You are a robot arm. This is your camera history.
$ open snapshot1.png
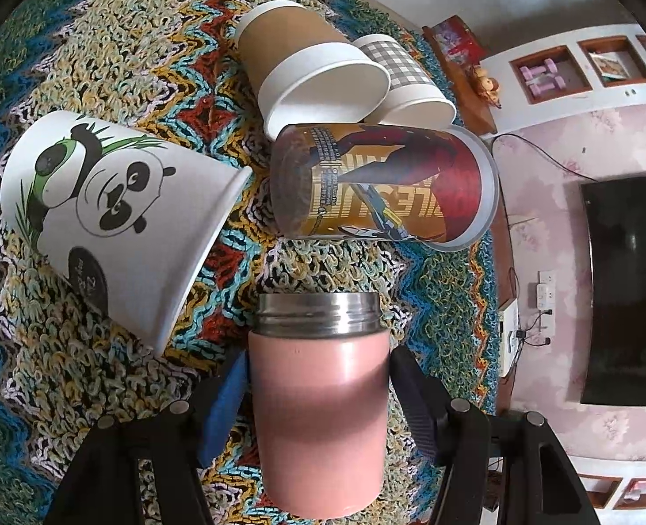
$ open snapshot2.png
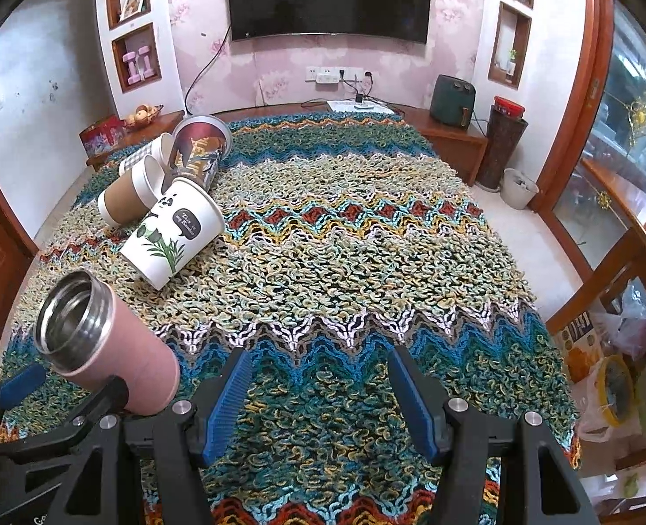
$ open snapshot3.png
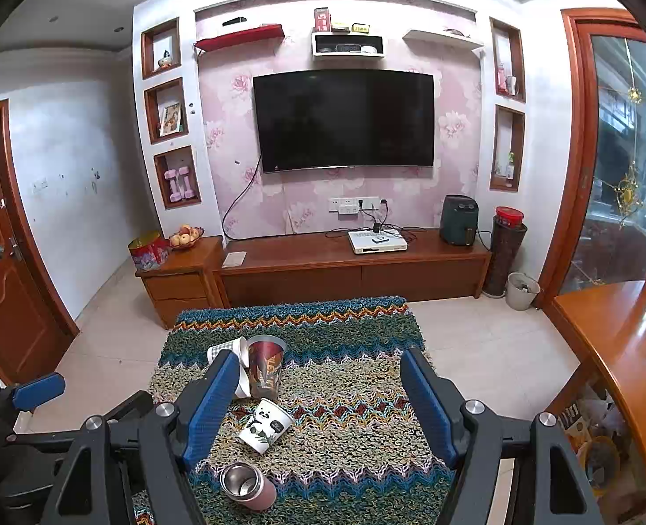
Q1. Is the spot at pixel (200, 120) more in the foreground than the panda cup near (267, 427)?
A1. No.

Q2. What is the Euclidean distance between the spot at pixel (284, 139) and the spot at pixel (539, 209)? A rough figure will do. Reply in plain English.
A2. Somewhere around 69 inches.

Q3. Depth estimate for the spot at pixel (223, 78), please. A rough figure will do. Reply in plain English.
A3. Somewhere near 51 inches.

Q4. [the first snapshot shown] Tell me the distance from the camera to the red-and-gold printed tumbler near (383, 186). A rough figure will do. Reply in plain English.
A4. The depth is 4 inches.

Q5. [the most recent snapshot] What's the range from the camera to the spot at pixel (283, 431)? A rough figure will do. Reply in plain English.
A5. It's about 16 inches away.

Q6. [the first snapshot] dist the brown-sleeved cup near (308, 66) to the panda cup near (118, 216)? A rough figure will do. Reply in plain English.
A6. Somewhere around 4 inches.

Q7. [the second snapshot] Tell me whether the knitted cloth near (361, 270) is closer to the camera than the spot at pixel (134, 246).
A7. No.

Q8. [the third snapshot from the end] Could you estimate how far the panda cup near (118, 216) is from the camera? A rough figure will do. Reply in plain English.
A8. Roughly 2 inches from the viewpoint.

